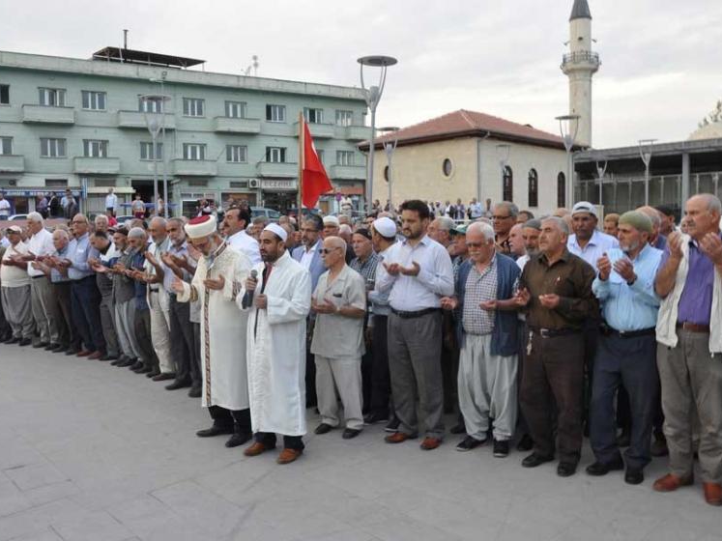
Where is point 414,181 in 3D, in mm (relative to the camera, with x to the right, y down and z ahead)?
(2943, -4957, 36894)

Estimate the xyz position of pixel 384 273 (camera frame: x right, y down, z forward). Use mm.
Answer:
(203, 30, 5819)

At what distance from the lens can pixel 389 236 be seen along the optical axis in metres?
6.07

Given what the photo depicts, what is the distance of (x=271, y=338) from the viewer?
17.1ft

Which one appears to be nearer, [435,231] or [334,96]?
[435,231]

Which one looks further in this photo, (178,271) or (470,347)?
(178,271)

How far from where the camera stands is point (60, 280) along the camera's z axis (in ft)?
30.9

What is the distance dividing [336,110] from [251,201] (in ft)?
32.0

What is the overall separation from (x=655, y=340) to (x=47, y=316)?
8.53m

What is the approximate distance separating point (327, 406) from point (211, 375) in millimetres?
1110

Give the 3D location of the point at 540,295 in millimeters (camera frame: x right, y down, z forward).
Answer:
(1289, 177, 4794)

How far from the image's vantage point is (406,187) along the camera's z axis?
37322 millimetres

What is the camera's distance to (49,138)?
3885 centimetres

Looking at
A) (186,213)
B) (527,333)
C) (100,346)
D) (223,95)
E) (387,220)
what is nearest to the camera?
(527,333)

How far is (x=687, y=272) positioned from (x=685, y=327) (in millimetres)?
357

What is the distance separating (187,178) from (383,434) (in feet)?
131

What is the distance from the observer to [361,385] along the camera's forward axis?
6354 millimetres

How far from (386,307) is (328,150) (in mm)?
43858

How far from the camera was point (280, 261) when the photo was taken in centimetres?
533

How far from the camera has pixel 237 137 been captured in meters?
45.3

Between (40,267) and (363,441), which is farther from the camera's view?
(40,267)

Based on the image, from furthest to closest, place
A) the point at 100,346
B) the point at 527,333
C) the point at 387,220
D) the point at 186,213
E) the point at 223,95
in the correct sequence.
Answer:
the point at 223,95, the point at 186,213, the point at 100,346, the point at 387,220, the point at 527,333

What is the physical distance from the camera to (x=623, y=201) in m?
37.9
